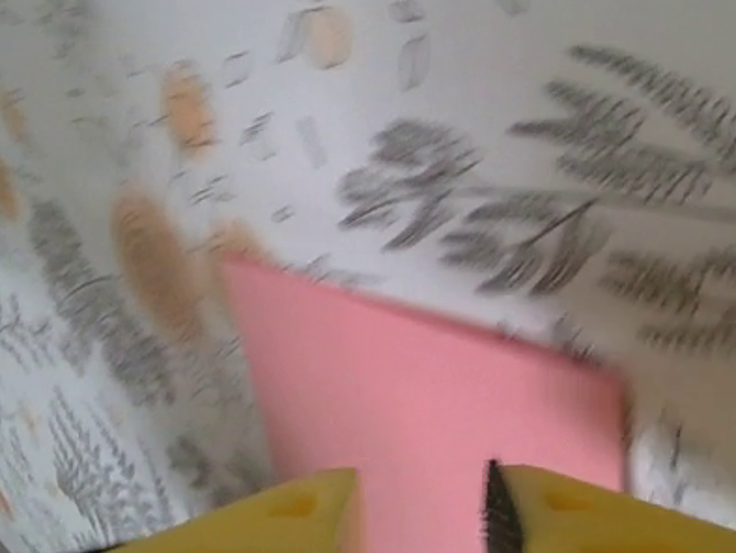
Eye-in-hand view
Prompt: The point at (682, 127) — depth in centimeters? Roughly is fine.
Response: about 8 cm

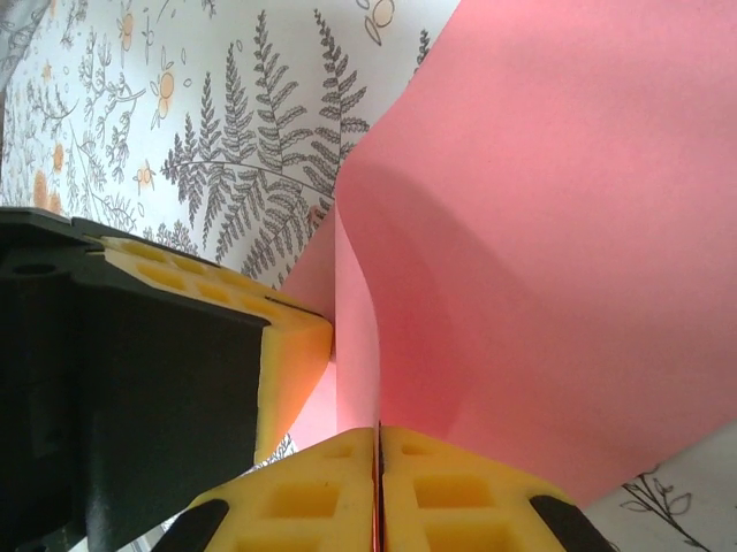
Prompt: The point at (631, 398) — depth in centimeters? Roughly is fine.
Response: about 8 cm

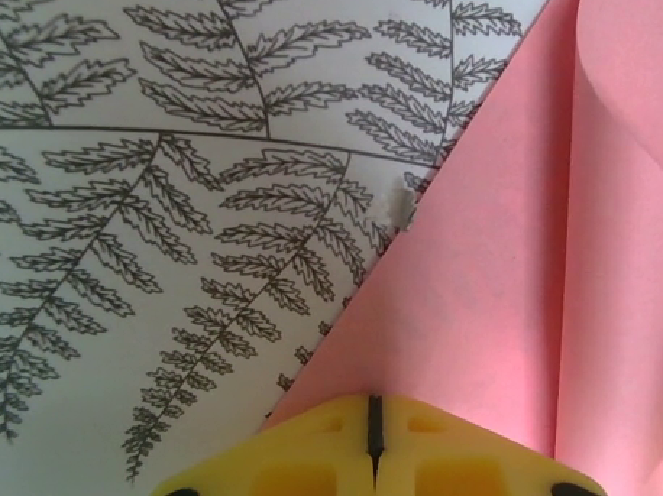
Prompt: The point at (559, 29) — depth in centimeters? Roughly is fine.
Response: about 8 cm

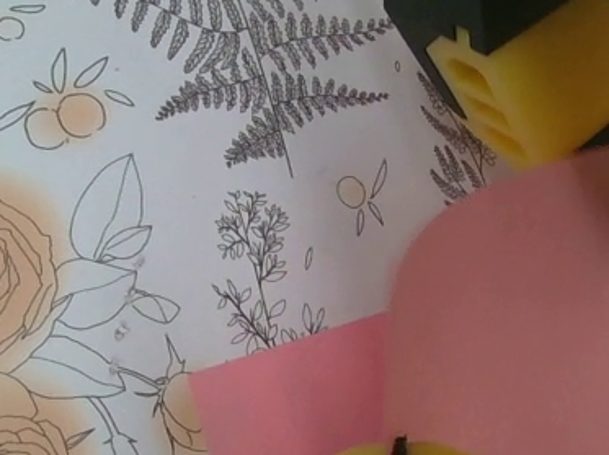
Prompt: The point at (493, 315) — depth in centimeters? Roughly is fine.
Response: about 13 cm

